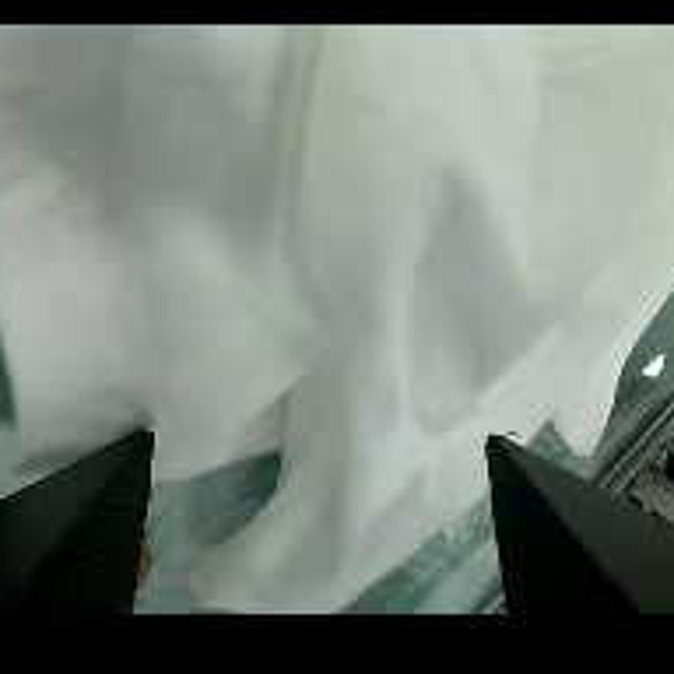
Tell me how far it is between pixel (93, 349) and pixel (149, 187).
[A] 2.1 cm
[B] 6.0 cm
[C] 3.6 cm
[C]
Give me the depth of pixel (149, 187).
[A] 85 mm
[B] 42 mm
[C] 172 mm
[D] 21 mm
[C]
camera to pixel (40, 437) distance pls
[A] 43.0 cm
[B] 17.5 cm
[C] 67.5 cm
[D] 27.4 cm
[B]
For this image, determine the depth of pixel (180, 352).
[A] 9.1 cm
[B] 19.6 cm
[B]
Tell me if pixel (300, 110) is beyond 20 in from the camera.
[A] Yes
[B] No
[B]
